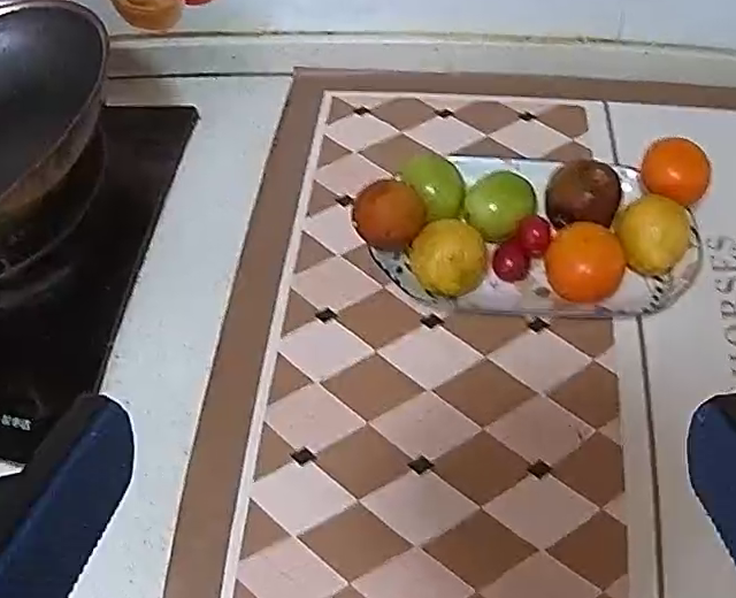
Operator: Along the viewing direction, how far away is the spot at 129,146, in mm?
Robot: 683 millimeters
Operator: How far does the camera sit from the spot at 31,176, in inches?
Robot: 18.2 inches
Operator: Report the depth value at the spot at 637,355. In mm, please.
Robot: 521 millimeters
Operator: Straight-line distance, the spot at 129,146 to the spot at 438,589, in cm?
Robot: 51.2 centimeters
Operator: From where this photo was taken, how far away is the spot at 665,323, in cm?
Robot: 53.3 centimeters
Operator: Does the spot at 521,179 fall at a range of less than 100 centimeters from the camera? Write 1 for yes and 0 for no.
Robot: 1
